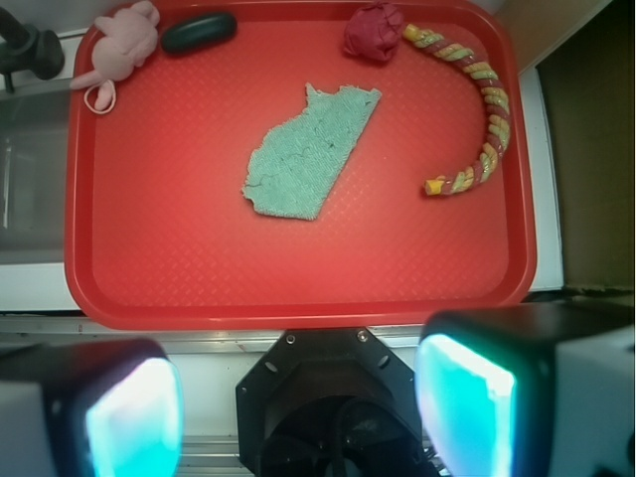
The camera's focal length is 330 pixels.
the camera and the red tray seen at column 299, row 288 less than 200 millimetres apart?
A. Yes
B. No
B
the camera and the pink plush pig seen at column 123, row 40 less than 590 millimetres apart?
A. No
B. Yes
B
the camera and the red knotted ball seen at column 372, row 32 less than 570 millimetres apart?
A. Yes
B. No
A
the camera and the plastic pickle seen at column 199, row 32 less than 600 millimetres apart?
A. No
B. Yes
B
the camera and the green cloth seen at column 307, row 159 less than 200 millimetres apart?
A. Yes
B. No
B
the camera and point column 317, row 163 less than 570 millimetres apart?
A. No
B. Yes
B
